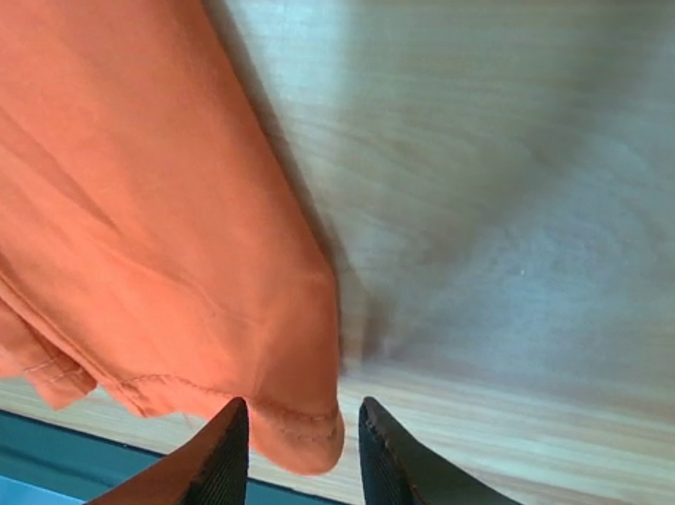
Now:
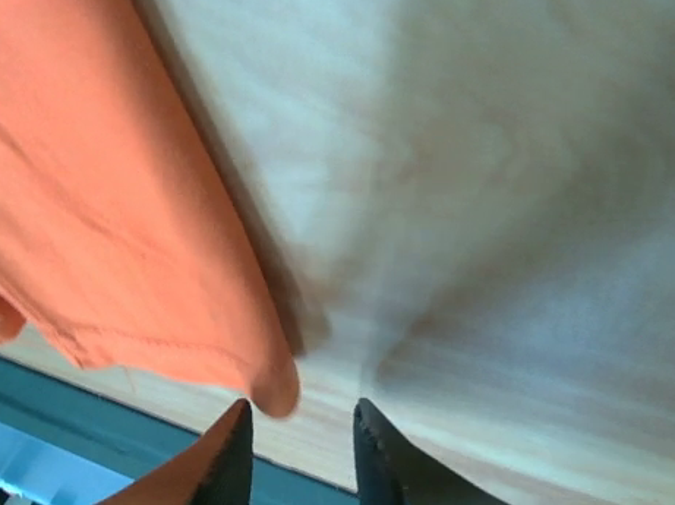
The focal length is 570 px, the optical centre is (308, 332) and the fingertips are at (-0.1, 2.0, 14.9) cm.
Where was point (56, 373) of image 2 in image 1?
[80, 428]
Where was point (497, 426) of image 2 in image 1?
[500, 440]
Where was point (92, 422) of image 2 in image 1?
[114, 469]
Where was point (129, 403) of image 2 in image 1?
[156, 449]
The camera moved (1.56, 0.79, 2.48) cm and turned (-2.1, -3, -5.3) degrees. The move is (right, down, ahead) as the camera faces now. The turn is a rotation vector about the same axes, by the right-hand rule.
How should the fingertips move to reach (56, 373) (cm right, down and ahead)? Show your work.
Same point in image 1: (80, 428)
Lens distortion: small
Without the rotation = (80, 428) rotated by (2.1, 3, 5.3) degrees = (108, 385)
Shift in x = 108 - 56 = 52 px
Pixels from centre = 108 - 308 = -200 px
Depth = (focal length * move right - pixels from centre * move ahead) / shift = (570 * 1.56 - (-200) * 2.48) / 52 = (889.2 - (-496)) / 52 = 1385.2 / 52 = 26.6 cm
Right of the camera = (x - centre x) * depth / focal length = (56 - 308) * 26.6 / 570 = -11.8 cm
Down from the camera = (y - centre y) * depth / focal length = (373 - 332) * 26.6 / 570 = 1.9 cm
Offset = (right, down, depth) - fingertips = (-11.8, 1.9, 26.6) - (-0.1, 2.0, 14.9) = (-11.7, -0.1, 11.7) cm
Between the fingers? no
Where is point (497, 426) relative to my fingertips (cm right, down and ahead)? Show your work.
Same point in image 1: (500, 440)
Lens distortion: small
Without the rotation = (500, 440) rotated by (2.1, 3, 5.3) degrees = (522, 439)
Shift in x = 522 - 497 = 25 px
Pixels from centre = 522 - 308 = 214 px
Depth = (focal length * move right - pixels from centre * move ahead) / shift = (570 * 1.56 - 214 * 2.48) / 25 = (889.2 - 530.72) / 25 = 358.48 / 25 = 14.3 cm
Right of the camera = (x - centre x) * depth / focal length = (497 - 308) * 14.3 / 570 = 4.7 cm
Down from the camera = (y - centre y) * depth / focal length = (426 - 332) * 14.3 / 570 = 2.4 cm
Offset = (right, down, depth) - fingertips = (4.7, 2.4, 14.3) - (-0.1, 2.0, 14.9) = (4.8, 0.4, -0.6) cm
Between the fingers? maybe
